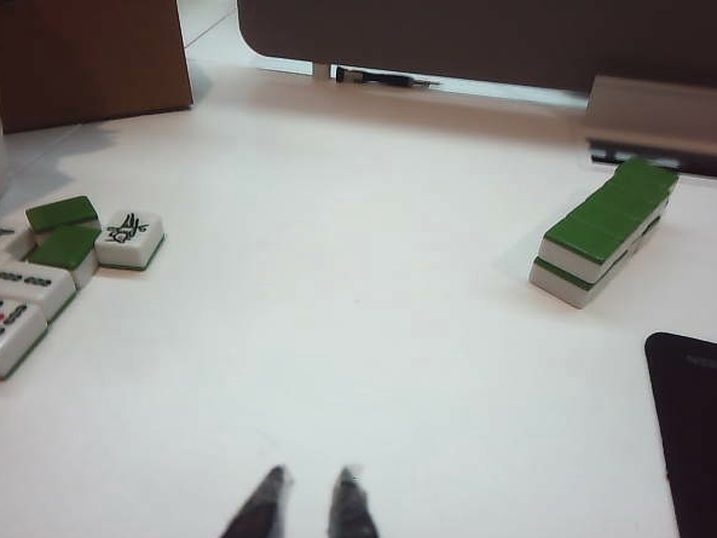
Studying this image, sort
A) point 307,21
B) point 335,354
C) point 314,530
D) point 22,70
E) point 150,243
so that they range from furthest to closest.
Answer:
1. point 307,21
2. point 22,70
3. point 150,243
4. point 335,354
5. point 314,530

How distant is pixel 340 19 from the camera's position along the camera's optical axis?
645mm

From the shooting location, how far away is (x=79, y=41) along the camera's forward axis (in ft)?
1.705

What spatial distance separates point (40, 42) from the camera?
0.504 meters

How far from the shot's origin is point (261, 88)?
2.206 ft

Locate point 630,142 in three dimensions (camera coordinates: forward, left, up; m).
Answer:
(0.613, -0.303, 0.141)

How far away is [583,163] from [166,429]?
468mm

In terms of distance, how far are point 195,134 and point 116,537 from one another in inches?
16.44

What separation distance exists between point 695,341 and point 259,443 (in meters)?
0.289

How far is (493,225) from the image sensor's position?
46.7 cm

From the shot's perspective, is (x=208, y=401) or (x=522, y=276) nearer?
(x=208, y=401)

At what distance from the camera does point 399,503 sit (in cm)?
26.9

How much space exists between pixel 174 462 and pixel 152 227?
187 mm

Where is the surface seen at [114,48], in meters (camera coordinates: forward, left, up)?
(0.539, 0.237, 0.213)

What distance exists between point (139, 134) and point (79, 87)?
6.9 centimetres

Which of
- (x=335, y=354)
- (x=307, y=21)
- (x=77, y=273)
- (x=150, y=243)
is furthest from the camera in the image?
(x=307, y=21)

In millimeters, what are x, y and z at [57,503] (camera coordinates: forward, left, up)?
(259, 141, -110)

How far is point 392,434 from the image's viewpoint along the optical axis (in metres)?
0.300

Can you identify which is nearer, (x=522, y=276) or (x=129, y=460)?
(x=129, y=460)

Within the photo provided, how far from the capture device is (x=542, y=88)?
25.86 inches

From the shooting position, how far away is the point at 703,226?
484 millimetres

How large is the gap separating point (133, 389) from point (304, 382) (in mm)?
96

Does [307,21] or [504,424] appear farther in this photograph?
[307,21]
